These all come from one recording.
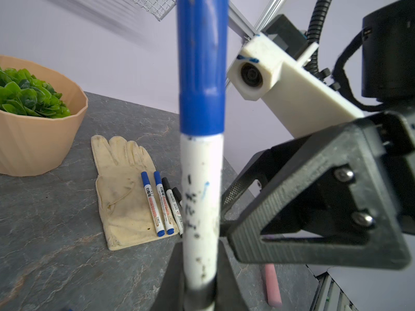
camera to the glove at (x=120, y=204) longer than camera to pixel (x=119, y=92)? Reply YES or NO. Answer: NO
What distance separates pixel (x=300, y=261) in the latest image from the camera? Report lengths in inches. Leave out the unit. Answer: 3.4
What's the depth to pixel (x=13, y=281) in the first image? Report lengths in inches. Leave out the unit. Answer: 7.0
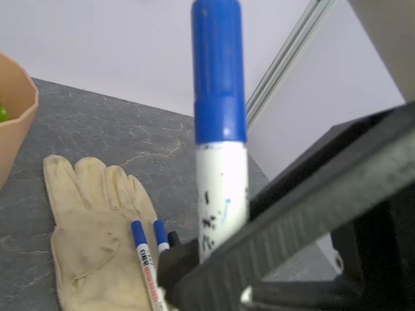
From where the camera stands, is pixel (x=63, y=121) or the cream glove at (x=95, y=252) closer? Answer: cream glove at (x=95, y=252)
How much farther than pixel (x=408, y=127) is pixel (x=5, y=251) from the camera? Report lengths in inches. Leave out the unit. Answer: 9.3
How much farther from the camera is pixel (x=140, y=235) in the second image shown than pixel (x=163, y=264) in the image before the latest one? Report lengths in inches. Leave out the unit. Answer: 3.4
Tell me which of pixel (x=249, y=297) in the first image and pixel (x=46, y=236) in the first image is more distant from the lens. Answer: pixel (x=249, y=297) in the first image
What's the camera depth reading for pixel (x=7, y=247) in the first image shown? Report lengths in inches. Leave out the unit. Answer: 7.6
